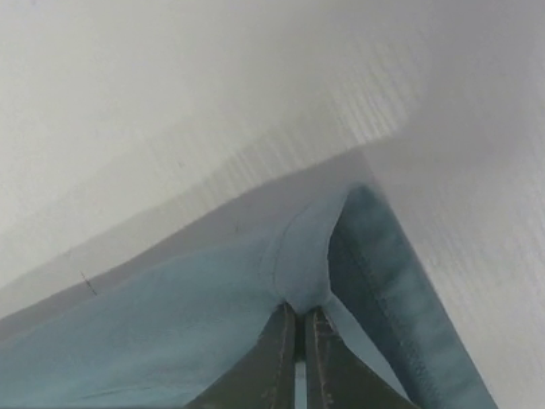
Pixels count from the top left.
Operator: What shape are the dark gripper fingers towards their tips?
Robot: Tapered, narrowing to the tips
Operator: In this picture, how far from the camera is point (520, 150)? Round it. Answer in a sentence.
Robot: Along the camera's viewing axis, point (520, 150) is 6 inches out.
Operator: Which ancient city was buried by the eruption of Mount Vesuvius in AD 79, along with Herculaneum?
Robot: Pompeii
Operator: Report the depth value at the slate-blue shirt located at (144, 331). Round it. Answer in a sentence.
Robot: Measured from the camera, the slate-blue shirt located at (144, 331) is 10 inches away.
Operator: Which is closer: point (2, 228), point (510, 117)? Answer in a sentence.
Robot: Looking at point (2, 228) and point (510, 117), the camera sits closer to point (510, 117).
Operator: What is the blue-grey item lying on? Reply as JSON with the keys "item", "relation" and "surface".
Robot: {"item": "blue-grey item", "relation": "on", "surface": "pale, flat surface"}
Operator: Please compare point (210, 372) and point (283, 31) and say which is nearer to the camera. Answer in a sentence.
Robot: Depth-wise, of point (210, 372) and point (283, 31), the nearer is point (283, 31).
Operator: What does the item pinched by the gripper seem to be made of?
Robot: Fabric
